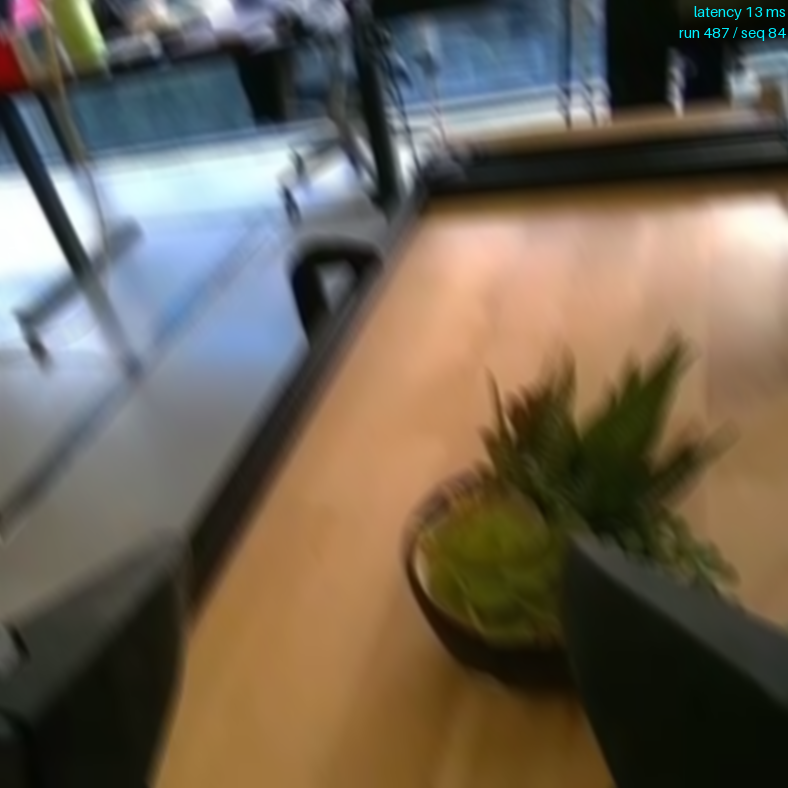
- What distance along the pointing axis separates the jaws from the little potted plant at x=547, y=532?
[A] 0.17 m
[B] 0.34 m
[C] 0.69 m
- A
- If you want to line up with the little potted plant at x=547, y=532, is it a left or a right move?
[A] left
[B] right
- B
